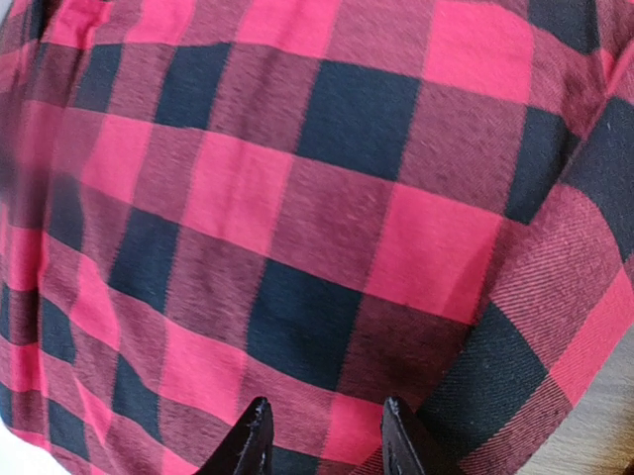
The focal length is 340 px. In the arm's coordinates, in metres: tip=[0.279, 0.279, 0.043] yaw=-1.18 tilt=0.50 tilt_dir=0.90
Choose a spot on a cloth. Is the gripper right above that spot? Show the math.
Cloth: at (322, 207)
Where the gripper would land: (344, 384)
Offset right in the image ≈ -0.007 m
Offset up in the image ≈ 0.065 m
Image right, in the arm's axes = (cos(yaw), sin(yaw)) = (cos(-1.18), sin(-1.18)) = (0.381, -0.925)
Image up, in the arm's axes = (-sin(yaw), cos(yaw)) = (0.925, 0.381)
Move = offset right × image right + offset up × image up = -0.007 × (0.381, -0.925) + 0.065 × (0.925, 0.381) = (0.057, 0.031) m
Target = tip + move = (0.279, 0.279) + (0.057, 0.031) = (0.336, 0.310) m
Length of the move = √(0.057² + 0.031²) = 0.065 m
Lined up (within 0.02 m)? 0.065 ≥ 0.02, so no
